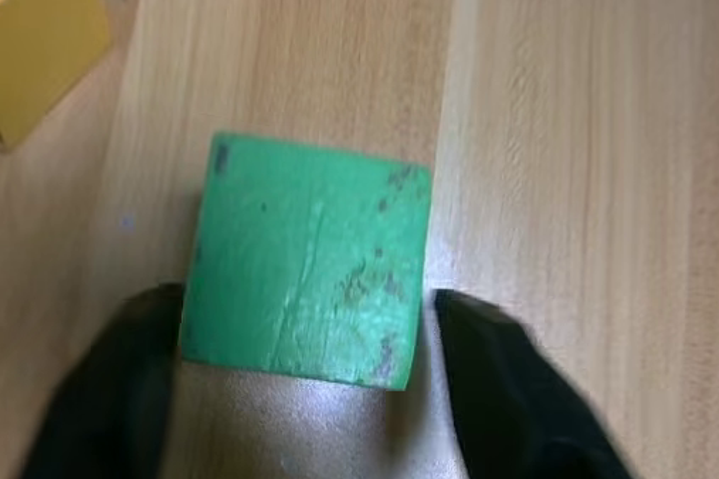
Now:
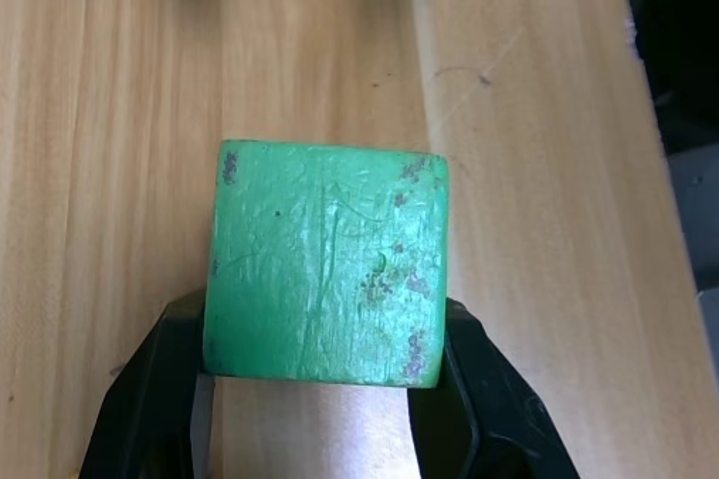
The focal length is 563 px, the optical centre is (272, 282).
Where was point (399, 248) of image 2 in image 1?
moved
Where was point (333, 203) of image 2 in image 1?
moved
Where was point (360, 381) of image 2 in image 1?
moved
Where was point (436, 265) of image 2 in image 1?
moved
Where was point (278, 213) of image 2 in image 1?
moved
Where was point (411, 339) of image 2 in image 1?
moved
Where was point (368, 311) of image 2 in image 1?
moved
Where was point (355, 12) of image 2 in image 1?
out of view
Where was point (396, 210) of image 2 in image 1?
moved
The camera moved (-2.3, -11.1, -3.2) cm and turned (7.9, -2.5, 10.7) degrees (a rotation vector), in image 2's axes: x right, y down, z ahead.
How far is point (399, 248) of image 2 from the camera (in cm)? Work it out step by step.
Match in image 1: it moved, so can't triangulate
Depth by eye ~ 9.0 cm
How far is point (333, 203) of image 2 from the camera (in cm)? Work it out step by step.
Match in image 1: it moved, so can't triangulate
Depth by eye ~ 9.1 cm
